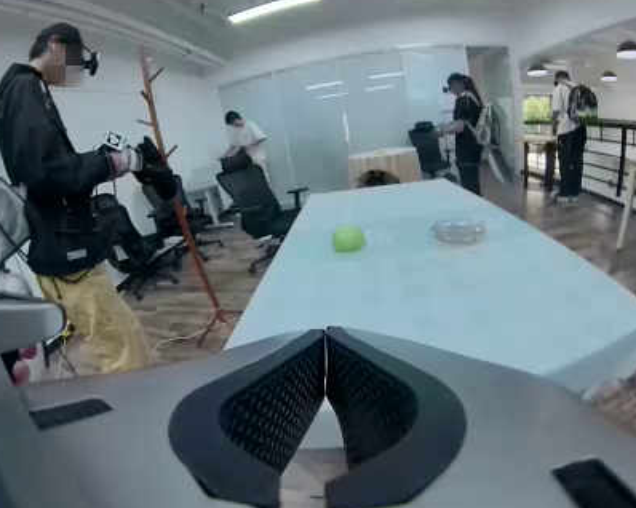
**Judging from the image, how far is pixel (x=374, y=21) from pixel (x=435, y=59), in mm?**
1209

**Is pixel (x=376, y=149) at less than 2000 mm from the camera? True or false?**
false

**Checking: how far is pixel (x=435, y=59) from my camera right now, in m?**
2.865

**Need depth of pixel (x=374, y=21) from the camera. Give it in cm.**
268.1

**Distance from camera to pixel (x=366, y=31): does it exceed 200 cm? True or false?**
true

